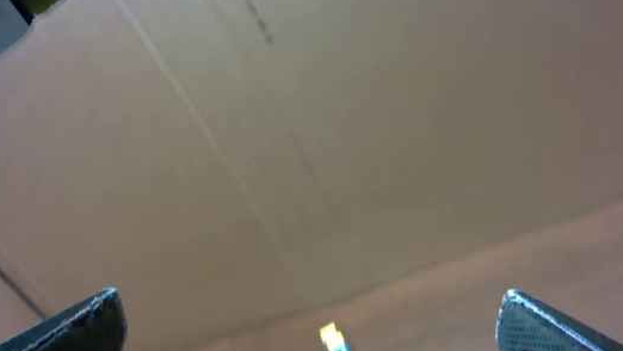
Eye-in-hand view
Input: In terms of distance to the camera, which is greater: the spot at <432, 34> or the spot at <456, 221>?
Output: spot at <456, 221>
